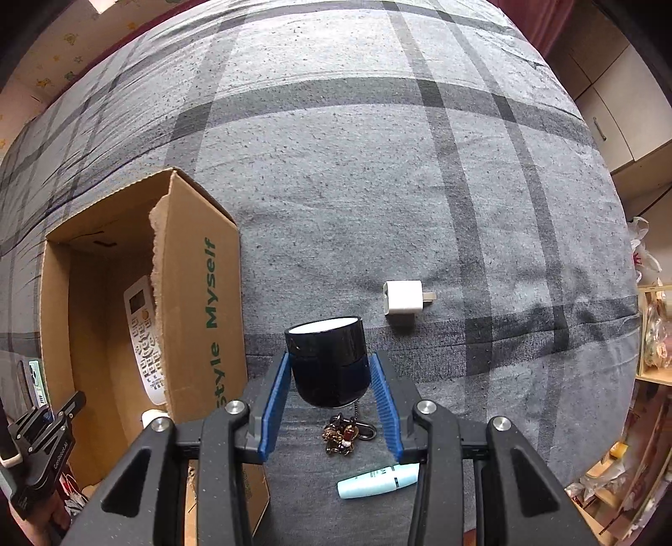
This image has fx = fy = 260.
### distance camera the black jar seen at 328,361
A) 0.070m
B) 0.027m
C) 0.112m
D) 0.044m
C

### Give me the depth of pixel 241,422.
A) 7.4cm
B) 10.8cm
A

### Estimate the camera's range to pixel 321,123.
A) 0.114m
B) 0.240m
B

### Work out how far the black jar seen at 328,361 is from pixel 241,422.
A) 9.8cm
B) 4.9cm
B

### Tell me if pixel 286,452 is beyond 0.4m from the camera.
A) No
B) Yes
A

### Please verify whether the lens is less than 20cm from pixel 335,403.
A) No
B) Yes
B

